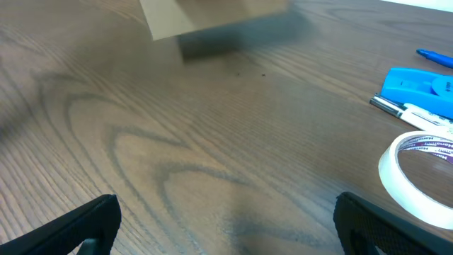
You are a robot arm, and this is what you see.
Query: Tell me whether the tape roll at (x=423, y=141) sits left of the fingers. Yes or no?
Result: no
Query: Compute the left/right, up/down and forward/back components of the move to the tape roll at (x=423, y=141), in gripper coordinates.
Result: right: 206mm, down: 41mm, forward: 139mm
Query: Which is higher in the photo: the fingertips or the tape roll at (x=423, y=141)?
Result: the tape roll at (x=423, y=141)
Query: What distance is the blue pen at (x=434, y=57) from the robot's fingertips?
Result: 422mm
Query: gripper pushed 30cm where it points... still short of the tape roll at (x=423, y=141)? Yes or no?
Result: no
